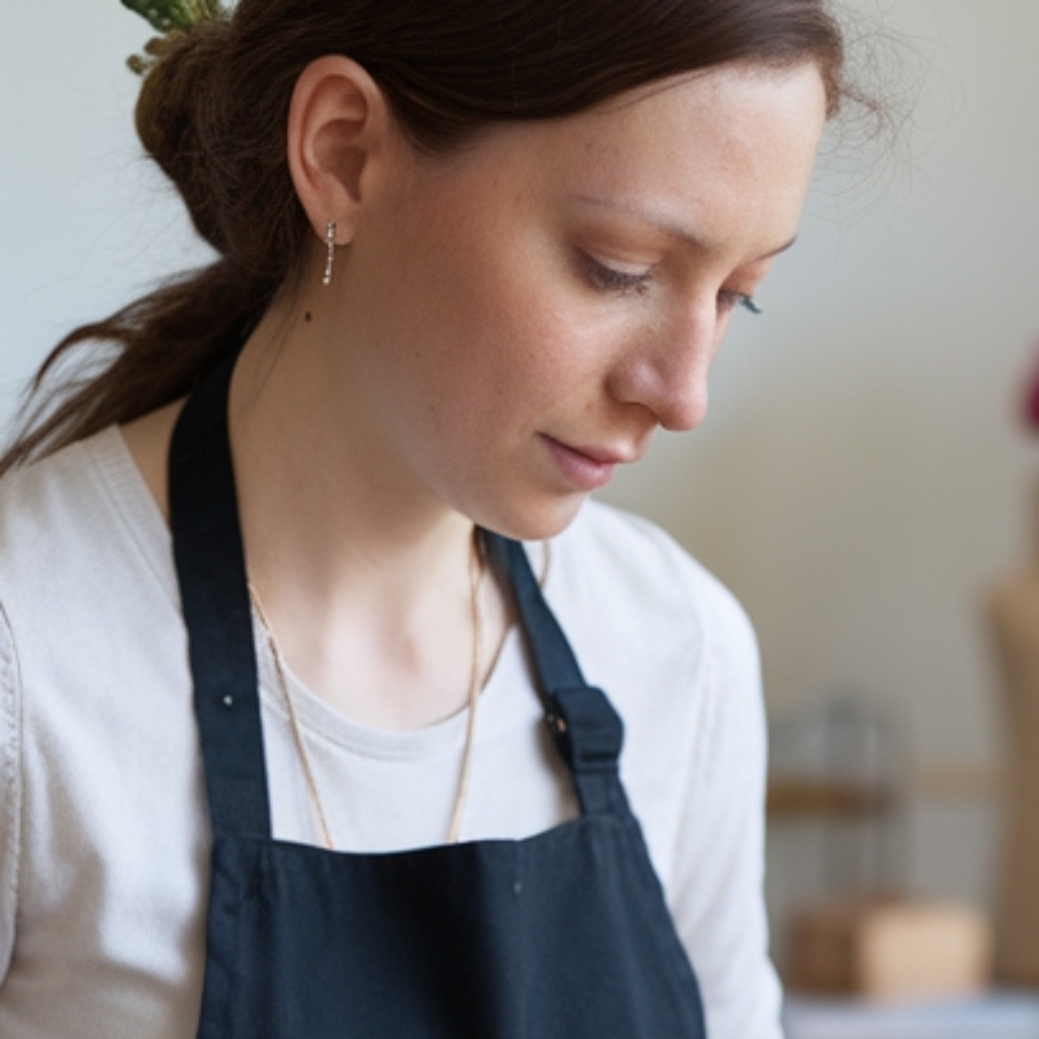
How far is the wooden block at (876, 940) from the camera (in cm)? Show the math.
Endpoints: (786, 940), (991, 953)
Physical size ≈ 15.8 cm
Size in the image = √((991 - 786)² + (953 - 940)²) = 205 px
Focal length ≈ 2790 px
Distance = focal length · physical size / size in the image = 2790 · 15.8 / 205 = 215.0 cm
